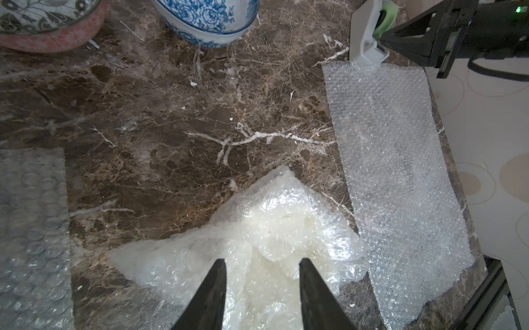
To get my fingers lined up with the blue-patterned bowl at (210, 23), which way and how far do I move sideways?
[A] left 6.3 centimetres
[B] right 6.3 centimetres
[A] left 6.3 centimetres
How far into the scene is the blue-patterned bowl, counting from the camera?
[A] 22.6 centimetres
[B] 84.5 centimetres
[C] 163.4 centimetres
[D] 43.7 centimetres
[A] 22.6 centimetres
Up or down, and how much, to bring the fingers in line with the blue-patterned bowl in the wrist camera picture?
[A] down 13.1 centimetres
[B] up 13.1 centimetres
[B] up 13.1 centimetres
